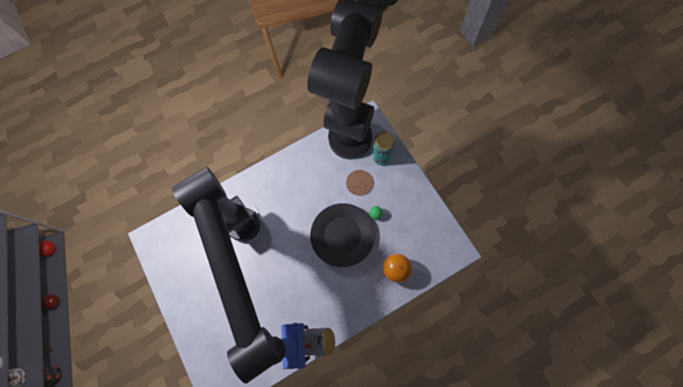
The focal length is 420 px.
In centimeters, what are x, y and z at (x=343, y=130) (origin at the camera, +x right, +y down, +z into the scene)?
(0.6, -18.1, 120.2)

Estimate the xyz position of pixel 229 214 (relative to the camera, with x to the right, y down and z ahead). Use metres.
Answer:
(-0.287, 0.055, 1.079)

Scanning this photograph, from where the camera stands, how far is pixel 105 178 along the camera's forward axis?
223.9cm

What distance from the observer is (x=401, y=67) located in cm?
236.0

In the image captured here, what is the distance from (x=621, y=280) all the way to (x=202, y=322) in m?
1.87

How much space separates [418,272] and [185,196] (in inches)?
27.59

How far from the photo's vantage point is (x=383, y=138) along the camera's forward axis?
1.22m

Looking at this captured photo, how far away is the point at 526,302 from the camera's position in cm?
195.6

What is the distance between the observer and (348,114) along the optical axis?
1.10m

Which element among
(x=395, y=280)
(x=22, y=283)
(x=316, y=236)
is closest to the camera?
(x=395, y=280)

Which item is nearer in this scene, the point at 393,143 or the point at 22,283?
the point at 393,143

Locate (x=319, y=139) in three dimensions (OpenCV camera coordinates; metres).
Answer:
(-0.073, -0.177, 1.385)

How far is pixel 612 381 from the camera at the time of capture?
72.53 inches

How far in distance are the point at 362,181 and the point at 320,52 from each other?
1.616 ft

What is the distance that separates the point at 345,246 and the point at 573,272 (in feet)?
4.32

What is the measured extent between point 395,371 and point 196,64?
6.452 feet

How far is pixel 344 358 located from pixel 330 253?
873 millimetres

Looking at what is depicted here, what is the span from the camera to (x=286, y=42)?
2444mm

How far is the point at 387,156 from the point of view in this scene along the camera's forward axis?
127.5 cm

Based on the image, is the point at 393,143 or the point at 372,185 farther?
the point at 372,185

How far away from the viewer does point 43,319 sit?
79.55 inches

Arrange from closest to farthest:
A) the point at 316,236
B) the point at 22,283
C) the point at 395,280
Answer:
the point at 395,280
the point at 316,236
the point at 22,283
